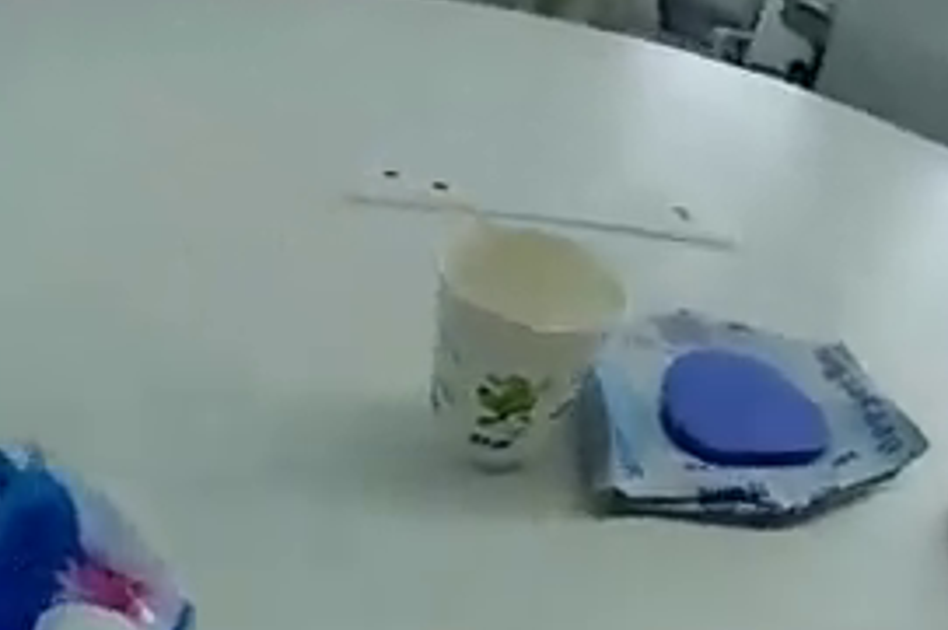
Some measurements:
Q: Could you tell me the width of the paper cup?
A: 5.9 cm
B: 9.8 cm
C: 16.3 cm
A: A
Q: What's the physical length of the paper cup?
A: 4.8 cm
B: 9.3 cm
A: B
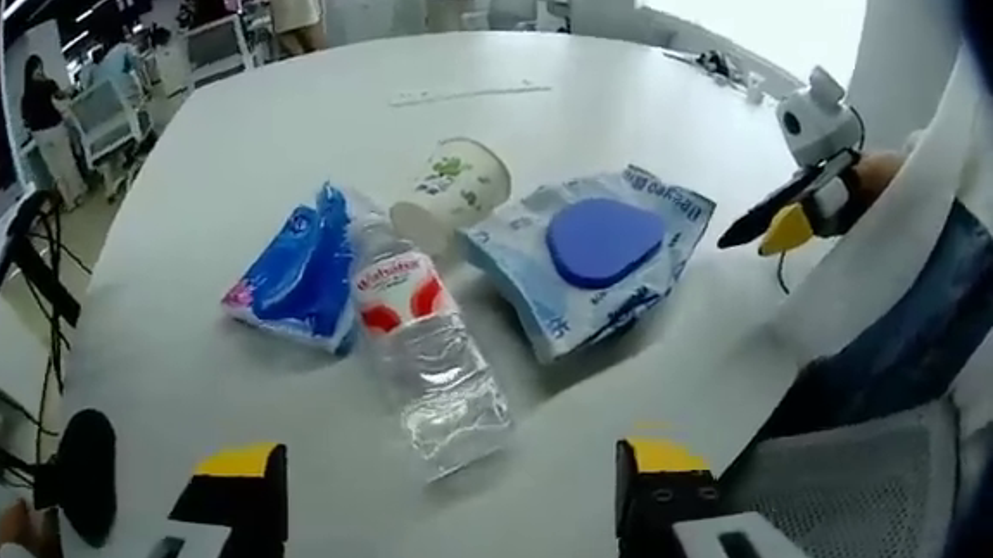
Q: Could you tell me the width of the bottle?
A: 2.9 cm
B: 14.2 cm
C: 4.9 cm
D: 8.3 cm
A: C
